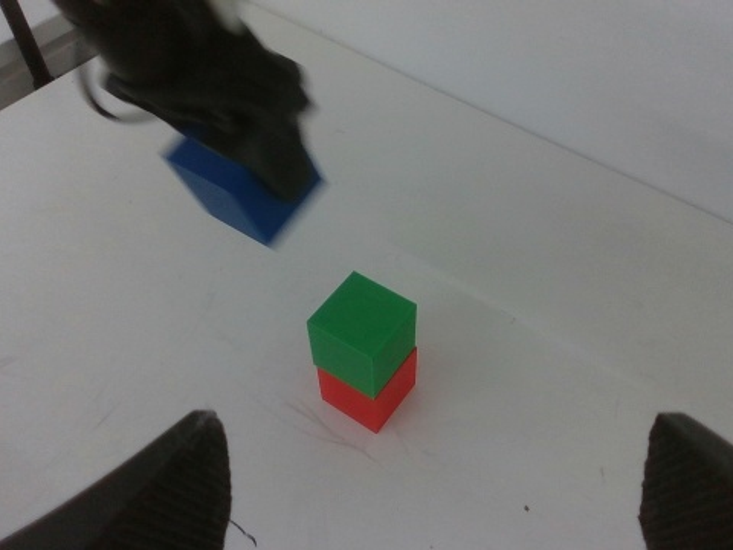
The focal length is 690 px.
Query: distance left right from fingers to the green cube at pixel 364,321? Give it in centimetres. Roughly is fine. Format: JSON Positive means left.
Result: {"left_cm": 3}
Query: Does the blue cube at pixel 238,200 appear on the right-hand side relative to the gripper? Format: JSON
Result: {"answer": false}
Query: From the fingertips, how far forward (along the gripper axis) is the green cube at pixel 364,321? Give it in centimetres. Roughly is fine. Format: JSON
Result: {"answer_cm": 29}
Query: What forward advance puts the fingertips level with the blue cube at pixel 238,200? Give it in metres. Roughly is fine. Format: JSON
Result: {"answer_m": 0.21}
